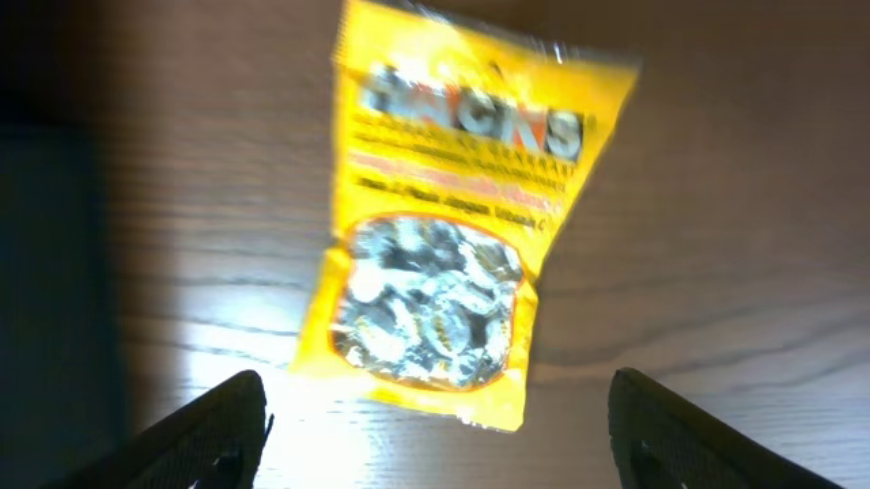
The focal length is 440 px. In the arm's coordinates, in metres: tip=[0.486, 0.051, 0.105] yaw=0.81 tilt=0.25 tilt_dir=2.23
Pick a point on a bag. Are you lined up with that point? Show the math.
Bag: at (479, 109)
Going straight down, the gripper lands at: (423, 286)
Gap right in the picture ≈ 0.021 m
Gap up in the picture ≈ 0.071 m
Picture right, in the arm's axes = (cos(yaw), sin(yaw)) = (cos(0.81), sin(0.81)) = (0.689, 0.724)
Picture up, in the arm's axes = (-sin(yaw), cos(yaw)) = (-0.724, 0.689)
Move = gap right × picture right + gap up × picture up = 0.021 × (0.689, 0.724) + 0.071 × (-0.724, 0.689) = (-0.037, 0.064) m
Target = tip + move = (0.486, 0.051) + (-0.037, 0.064) = (0.449, 0.115) m
Length of the move = √((-0.037)² + 0.064²) = 0.074 m
Lined up (within 0.02 m)? 0.074 ≥ 0.02, so no
